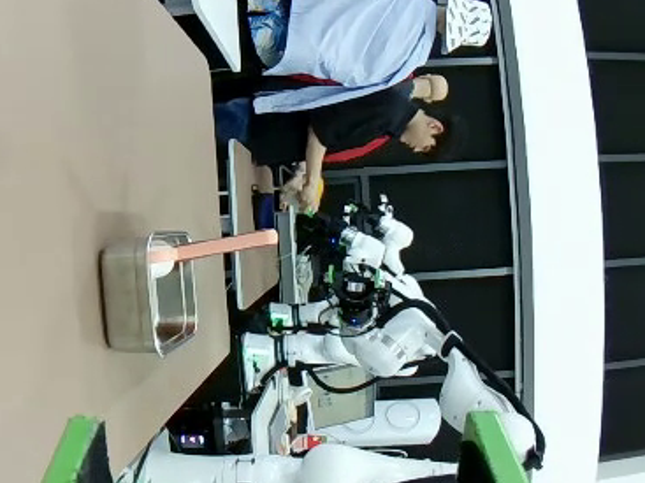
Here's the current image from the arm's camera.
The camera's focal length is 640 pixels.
depth of the spot at pixel [508, 246] (cm): 491
lens-to-steel pan at [148, 290] distance (cm): 59
lens-to-spot at pixel [505, 350] distance (cm): 499
closer: the spot at pixel [229, 30] or the spot at pixel [568, 204]: spot at pixel [229, 30]
the spot at pixel [524, 311] z distance from camera (cm): 480
